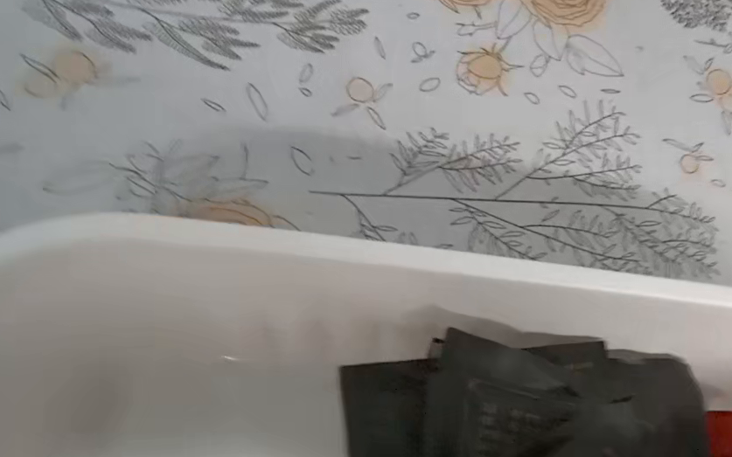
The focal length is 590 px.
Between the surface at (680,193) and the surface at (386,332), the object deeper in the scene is the surface at (680,193).
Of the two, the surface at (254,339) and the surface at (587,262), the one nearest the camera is the surface at (254,339).
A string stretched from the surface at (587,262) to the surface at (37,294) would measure 6.4 inches.
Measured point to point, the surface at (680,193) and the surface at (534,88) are 2.8 inches apart.
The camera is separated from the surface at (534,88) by 9.3 inches.
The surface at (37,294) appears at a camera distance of 6.0 inches.
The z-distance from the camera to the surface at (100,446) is 7.3 inches.
